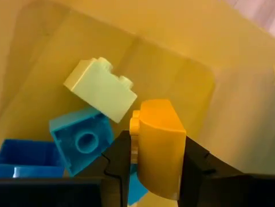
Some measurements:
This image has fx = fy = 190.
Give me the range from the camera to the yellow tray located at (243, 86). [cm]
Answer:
Roughly 19.9 centimetres from the viewpoint.
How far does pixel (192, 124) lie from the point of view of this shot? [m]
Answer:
Around 0.176 metres.
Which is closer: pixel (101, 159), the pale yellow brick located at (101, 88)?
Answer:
Pixel (101, 159) is nearer the lens.
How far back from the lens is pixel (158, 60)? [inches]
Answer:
The camera is 5.7 inches from pixel (158, 60).
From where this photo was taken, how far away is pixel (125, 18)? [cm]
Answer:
Around 12.5 centimetres.
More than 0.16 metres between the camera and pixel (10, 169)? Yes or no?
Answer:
No.
